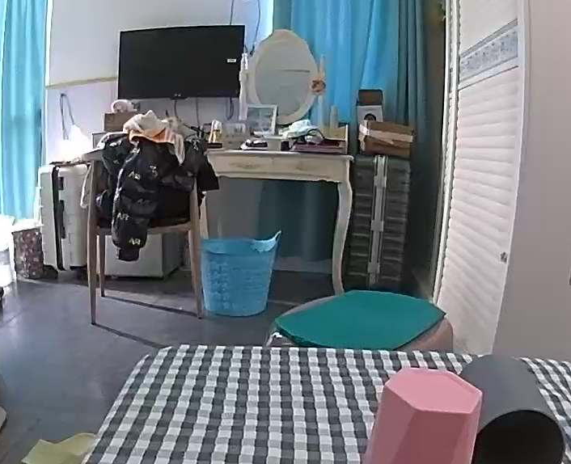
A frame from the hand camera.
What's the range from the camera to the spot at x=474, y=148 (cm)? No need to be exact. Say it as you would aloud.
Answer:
One hundred seventy-one centimetres
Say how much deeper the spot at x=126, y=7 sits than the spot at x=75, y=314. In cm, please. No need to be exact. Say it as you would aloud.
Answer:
Sixty-nine centimetres
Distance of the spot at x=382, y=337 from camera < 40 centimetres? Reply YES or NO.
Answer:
NO
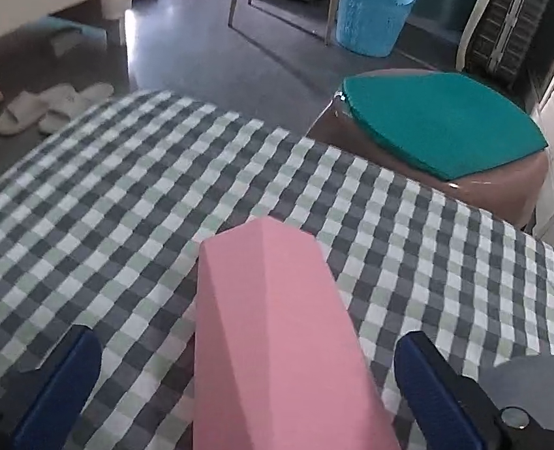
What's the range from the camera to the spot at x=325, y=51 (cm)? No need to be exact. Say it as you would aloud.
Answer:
One hundred sixty-five centimetres
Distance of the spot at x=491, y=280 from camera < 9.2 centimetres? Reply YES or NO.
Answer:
NO
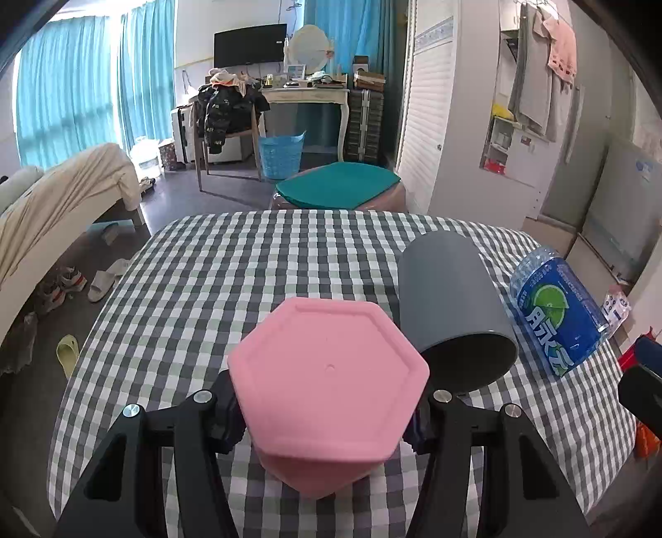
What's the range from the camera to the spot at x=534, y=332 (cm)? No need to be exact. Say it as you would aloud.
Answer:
Seventeen centimetres
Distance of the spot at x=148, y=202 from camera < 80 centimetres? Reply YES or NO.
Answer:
NO
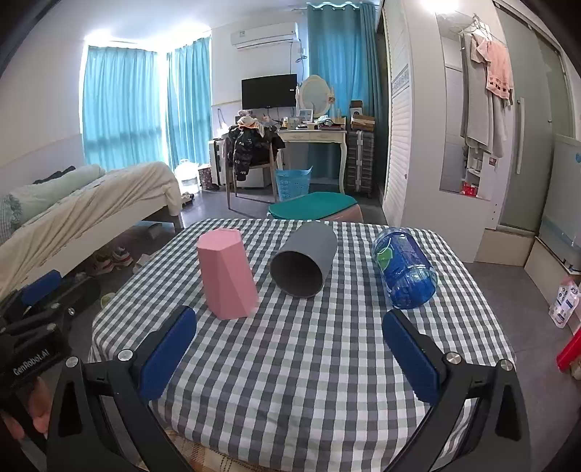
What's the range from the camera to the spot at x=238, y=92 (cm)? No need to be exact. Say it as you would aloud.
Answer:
Two hundred forty-four centimetres
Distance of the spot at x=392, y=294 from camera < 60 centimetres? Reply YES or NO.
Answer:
YES
